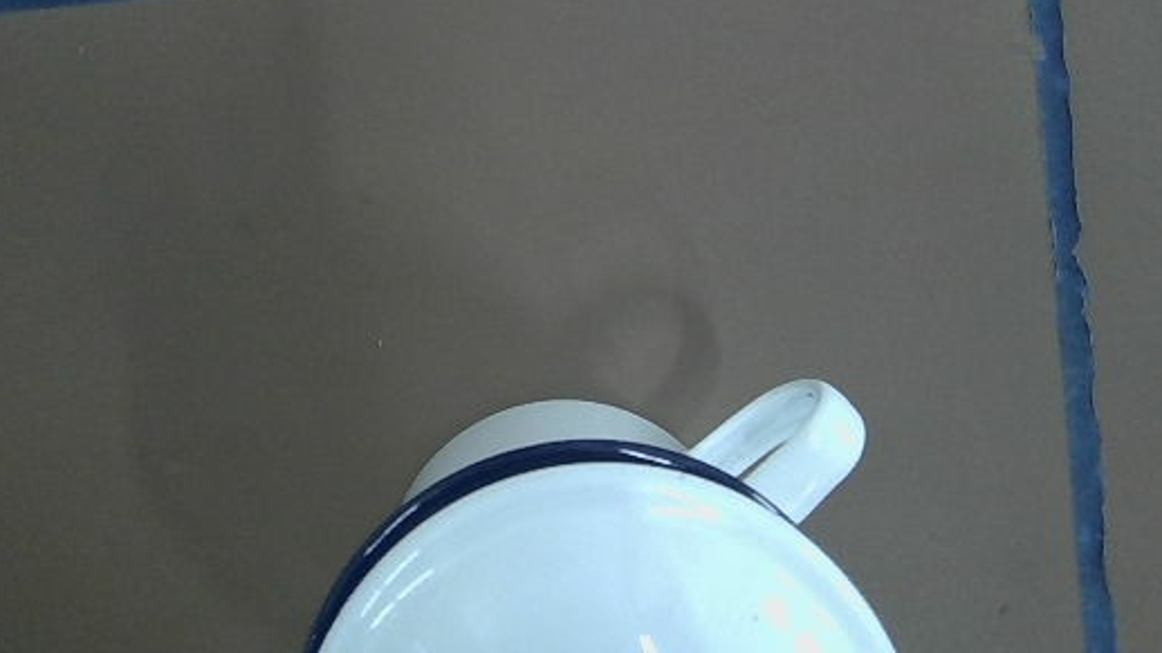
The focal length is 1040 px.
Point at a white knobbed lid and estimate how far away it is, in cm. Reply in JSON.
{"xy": [611, 629], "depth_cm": 17.0}
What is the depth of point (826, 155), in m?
0.292
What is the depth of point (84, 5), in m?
0.286
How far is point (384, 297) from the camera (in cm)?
29.0
